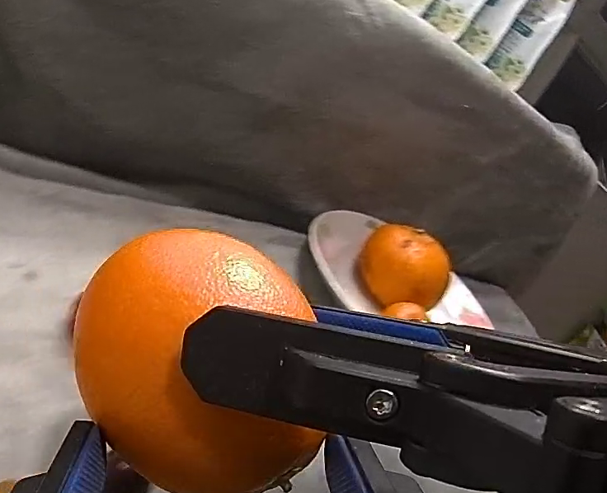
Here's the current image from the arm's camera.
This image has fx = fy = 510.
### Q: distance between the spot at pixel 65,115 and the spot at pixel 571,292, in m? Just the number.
0.735

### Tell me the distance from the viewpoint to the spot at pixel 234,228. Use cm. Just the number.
35.6

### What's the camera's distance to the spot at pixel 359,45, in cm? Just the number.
31.8

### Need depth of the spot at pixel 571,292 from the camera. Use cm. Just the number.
72.2

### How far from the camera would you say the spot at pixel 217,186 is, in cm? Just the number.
35.9

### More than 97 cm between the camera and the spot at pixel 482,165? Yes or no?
no

